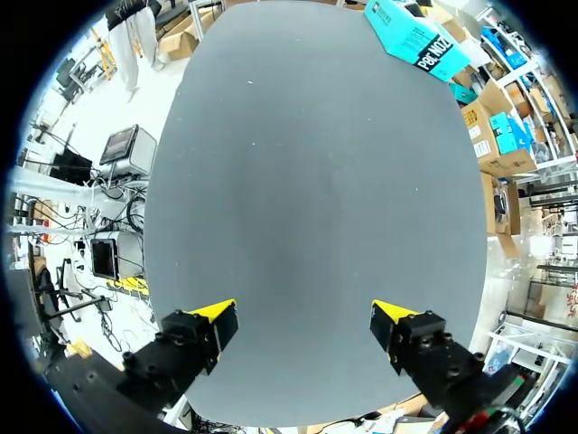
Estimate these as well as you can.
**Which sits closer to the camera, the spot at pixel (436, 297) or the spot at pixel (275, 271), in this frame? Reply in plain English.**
The spot at pixel (275, 271) is the nearer one.

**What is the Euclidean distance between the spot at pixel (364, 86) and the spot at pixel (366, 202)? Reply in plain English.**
They're about 9.1 inches apart.

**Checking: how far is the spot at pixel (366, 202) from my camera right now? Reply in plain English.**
It's about 9.9 inches away.

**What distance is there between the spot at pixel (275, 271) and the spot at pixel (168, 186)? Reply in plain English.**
I get 7.6 inches.

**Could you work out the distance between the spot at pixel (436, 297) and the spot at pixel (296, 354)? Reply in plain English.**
Best guess: 10.4 inches.

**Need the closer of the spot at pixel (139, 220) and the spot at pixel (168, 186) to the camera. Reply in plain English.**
The spot at pixel (168, 186) is nearer the lens.

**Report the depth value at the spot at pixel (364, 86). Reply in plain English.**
Roughly 10.4 inches.

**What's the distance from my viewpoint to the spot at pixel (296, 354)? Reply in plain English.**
9.1 inches or so.

